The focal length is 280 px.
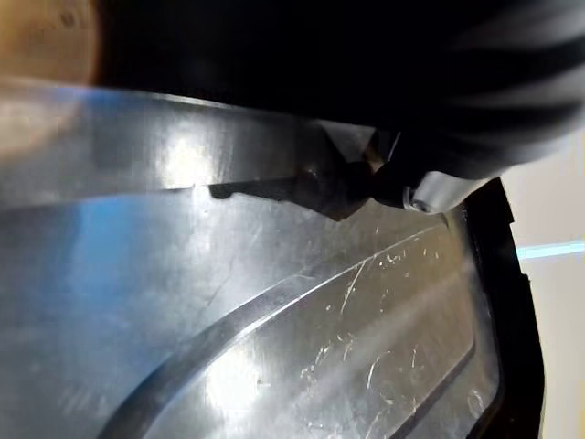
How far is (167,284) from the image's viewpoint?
5.6cm

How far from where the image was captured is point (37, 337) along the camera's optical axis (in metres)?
0.044

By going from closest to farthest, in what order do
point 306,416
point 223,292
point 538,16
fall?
point 538,16 < point 223,292 < point 306,416

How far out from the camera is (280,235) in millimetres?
74

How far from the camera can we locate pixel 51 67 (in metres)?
0.047

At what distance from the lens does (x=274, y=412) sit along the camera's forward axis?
0.071 meters

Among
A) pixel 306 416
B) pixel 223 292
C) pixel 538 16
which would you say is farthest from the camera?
pixel 306 416

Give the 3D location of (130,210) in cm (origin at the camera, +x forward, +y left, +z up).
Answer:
(5.3, 3.3, 0.3)

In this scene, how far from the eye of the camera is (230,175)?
2.65 inches

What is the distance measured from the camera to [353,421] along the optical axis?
107 mm

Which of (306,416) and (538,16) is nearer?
(538,16)

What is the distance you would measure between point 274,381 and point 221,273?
0.102 ft

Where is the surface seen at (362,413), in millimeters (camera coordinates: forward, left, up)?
(107, -24, -72)

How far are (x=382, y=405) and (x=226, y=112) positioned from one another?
11.9cm

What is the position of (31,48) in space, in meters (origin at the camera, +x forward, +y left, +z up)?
(0.045, 0.045, 0.030)

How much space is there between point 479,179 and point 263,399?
0.261 ft

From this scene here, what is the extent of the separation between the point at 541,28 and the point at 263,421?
9.5 centimetres

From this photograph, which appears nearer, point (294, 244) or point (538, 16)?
point (538, 16)

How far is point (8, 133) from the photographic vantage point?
0.043m

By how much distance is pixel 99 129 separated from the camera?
0.167ft

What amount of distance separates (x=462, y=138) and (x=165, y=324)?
0.077 m

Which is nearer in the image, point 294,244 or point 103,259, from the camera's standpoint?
point 103,259
